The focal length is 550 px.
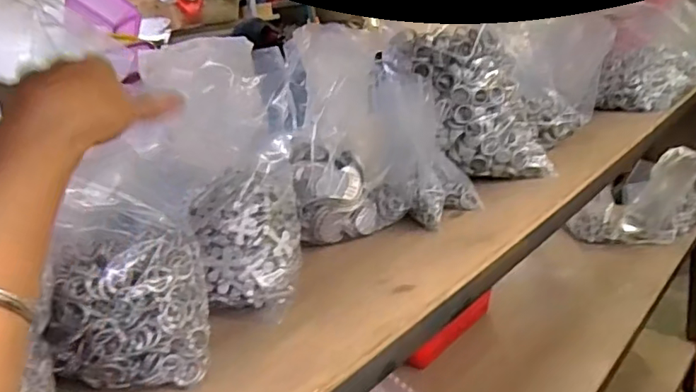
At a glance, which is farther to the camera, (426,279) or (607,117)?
(607,117)

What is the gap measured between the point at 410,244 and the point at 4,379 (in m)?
0.440

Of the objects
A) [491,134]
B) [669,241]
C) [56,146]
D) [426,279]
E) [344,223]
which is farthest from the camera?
[669,241]

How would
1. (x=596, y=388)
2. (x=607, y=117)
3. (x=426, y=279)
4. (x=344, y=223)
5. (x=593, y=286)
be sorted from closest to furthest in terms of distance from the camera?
(x=426, y=279) → (x=344, y=223) → (x=596, y=388) → (x=607, y=117) → (x=593, y=286)

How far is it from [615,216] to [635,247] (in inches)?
6.27

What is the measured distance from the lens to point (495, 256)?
0.577 metres

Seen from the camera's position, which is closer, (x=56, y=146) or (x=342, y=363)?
(x=56, y=146)

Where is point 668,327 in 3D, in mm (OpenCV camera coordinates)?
(1020, 417, 1753)

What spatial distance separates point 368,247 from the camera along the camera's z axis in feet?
2.080

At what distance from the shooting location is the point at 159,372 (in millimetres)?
425

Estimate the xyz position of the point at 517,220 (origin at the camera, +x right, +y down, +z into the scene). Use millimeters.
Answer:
(200, 29, 650)

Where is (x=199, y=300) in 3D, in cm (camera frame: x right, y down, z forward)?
(-12.5, 8.8, 46.5)

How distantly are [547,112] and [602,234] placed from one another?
0.598 metres

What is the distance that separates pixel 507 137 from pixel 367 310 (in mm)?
385

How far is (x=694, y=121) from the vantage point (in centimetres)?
141.0

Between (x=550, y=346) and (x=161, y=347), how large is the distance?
0.788m

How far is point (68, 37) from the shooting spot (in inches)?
23.69

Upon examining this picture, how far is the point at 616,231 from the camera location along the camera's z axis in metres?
1.369

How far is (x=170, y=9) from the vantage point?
2162 millimetres

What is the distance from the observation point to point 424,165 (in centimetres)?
65.6

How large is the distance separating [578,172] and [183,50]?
1.937ft

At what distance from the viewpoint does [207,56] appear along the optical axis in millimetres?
799

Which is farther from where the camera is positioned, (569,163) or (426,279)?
(569,163)
